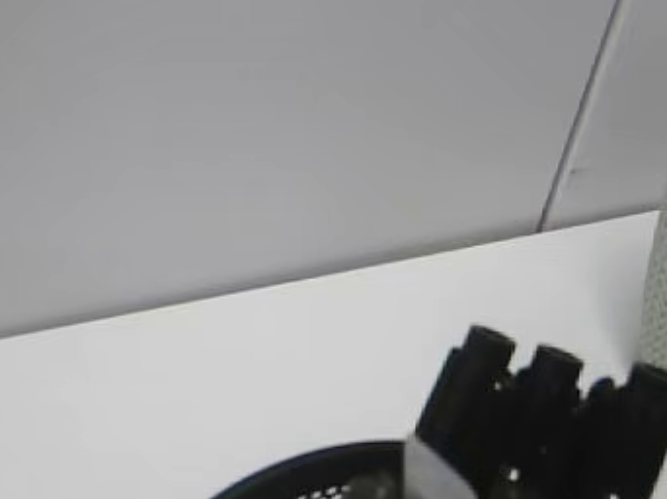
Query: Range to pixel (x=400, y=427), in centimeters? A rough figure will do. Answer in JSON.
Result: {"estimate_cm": 28}
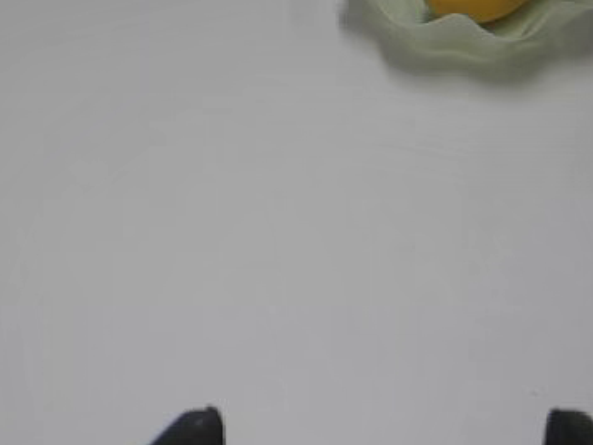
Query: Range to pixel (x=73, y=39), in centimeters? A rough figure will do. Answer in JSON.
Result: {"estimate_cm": 60}
